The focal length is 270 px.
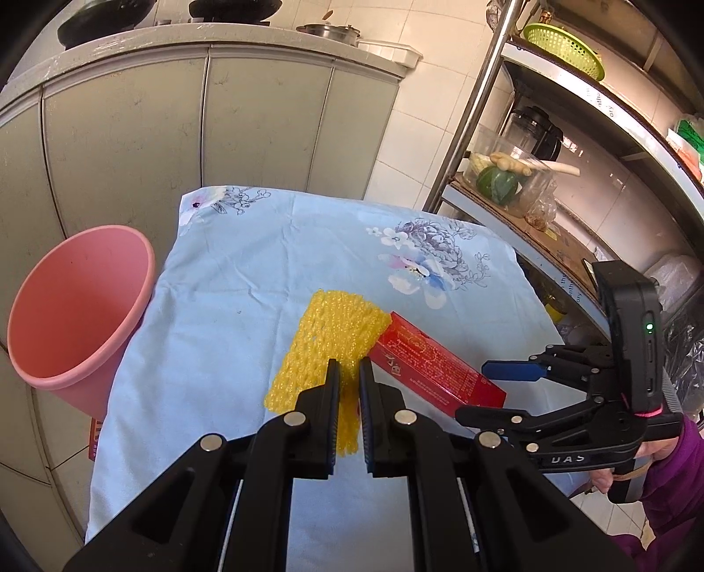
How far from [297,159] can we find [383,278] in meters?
0.67

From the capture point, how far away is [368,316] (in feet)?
0.43

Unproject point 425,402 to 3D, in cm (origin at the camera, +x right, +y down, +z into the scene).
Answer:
(6.3, 8.5, 20.8)

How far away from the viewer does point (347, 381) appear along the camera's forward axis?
11.7cm

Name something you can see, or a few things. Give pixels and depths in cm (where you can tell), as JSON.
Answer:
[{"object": "purple sleeve", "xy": [678, 475]}, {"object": "red carton", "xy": [436, 374], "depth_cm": 20.4}, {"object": "yellow foam net", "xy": [326, 335]}, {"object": "metal shelf rack", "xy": [501, 229], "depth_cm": 51.4}, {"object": "green basket", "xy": [563, 49]}, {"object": "pink bin", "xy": [75, 308]}]

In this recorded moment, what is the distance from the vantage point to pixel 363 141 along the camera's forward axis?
94.2 centimetres

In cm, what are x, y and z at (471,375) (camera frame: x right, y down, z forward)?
(10.3, 6.5, 20.8)

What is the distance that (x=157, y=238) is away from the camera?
1.913 ft

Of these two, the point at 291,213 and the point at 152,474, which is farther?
the point at 291,213

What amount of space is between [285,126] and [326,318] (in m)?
0.75

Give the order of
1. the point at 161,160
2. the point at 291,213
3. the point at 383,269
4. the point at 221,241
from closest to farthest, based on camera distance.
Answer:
the point at 221,241, the point at 383,269, the point at 291,213, the point at 161,160

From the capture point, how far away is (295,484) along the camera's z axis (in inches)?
5.68

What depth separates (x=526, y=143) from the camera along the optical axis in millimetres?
548

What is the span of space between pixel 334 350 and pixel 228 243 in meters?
0.22

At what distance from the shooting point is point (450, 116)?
77.9 centimetres

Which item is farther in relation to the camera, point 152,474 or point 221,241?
point 221,241

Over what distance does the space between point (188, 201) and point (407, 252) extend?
31.8cm

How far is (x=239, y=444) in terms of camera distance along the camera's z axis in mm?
72
